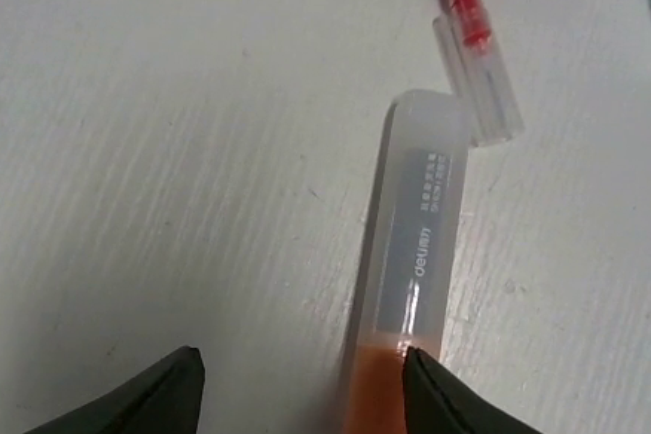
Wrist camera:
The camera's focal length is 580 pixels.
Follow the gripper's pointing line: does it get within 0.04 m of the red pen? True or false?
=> false
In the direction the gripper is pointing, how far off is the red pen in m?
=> Something like 0.096 m.
